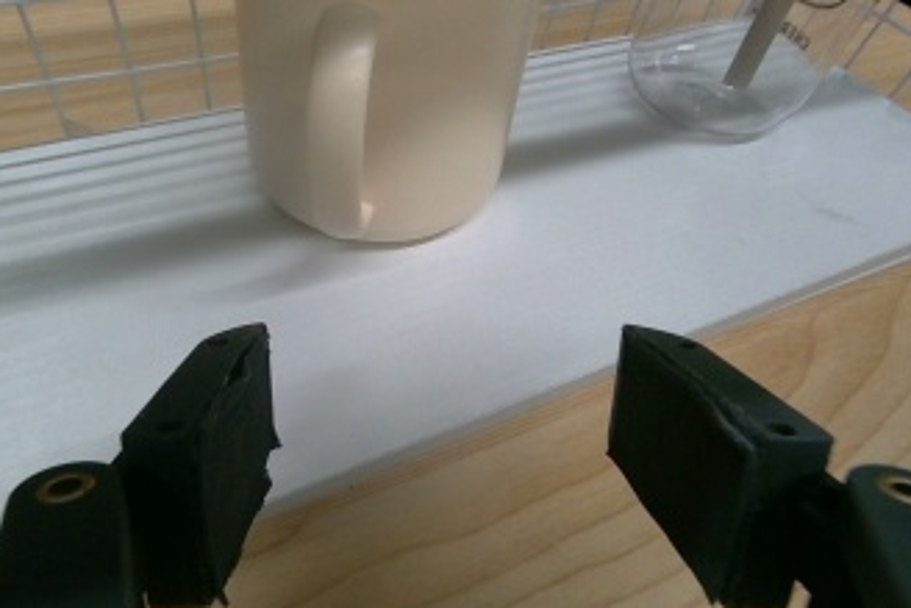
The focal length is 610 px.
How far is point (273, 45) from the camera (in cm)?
14.4
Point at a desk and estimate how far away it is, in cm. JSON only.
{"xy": [767, 345], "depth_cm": 20.1}
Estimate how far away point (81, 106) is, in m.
0.244
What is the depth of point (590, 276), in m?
0.191
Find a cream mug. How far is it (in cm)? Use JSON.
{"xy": [384, 112], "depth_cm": 14.8}
